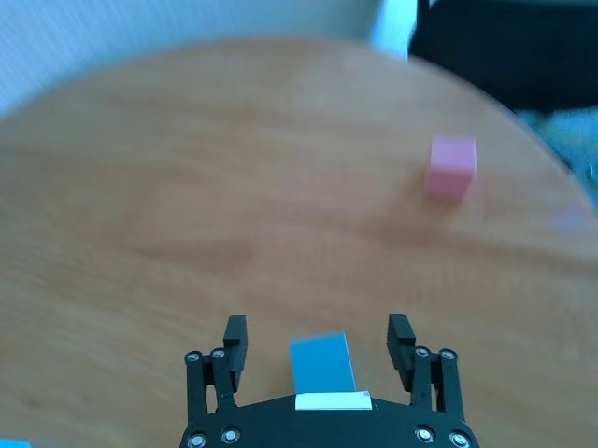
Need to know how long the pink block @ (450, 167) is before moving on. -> approx. 4.6 cm
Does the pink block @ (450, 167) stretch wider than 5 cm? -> no
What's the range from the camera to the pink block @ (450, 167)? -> approx. 24.9 cm
